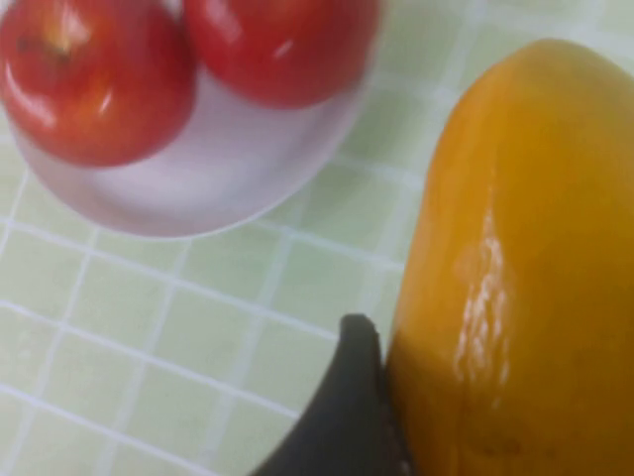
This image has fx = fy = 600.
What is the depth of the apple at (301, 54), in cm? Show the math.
Actual size ≈ 7.1 cm
Opposite edges: (198, 54), (369, 54)
Size in pixels = 369 - 198 = 171 px
Depth = focal length · actual size / size in pixels = 600 · 7.1 / 171 = 24.9 cm
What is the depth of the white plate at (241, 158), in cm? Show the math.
Actual size ≈ 16.2 cm
Opposite edges: (60, 199), (359, 105)
Size in pixels = √((359 - 60)² + (199 - 105)²) = 313 px
Depth = focal length · actual size / size in pixels = 600 · 16.2 / 313 = 31.1 cm
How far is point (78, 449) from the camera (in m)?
0.324
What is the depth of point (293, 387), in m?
0.305
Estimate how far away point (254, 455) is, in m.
0.307
